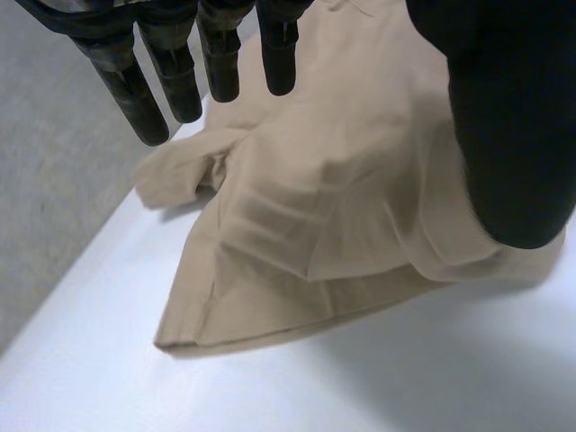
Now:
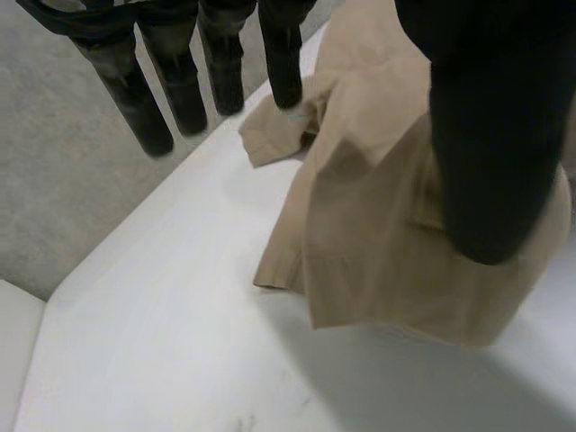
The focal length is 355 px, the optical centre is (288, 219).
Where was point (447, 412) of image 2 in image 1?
out of view
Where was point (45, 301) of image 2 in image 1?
out of view
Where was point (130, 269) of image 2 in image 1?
[47, 363]
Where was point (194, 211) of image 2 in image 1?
[112, 285]
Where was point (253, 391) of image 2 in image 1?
out of view
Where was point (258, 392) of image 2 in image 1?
out of view
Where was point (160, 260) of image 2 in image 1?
[78, 347]
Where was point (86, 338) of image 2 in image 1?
out of view
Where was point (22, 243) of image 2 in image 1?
out of view
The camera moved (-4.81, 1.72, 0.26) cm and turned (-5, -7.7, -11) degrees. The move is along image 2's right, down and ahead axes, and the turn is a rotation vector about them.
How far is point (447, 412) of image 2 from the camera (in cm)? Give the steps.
Match in image 1: out of view, so can't triangulate
Estimated depth ≈ 16.0 cm
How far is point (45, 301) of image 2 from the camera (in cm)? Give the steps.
Match in image 1: out of view, so can't triangulate
Estimated depth ≈ 67.3 cm
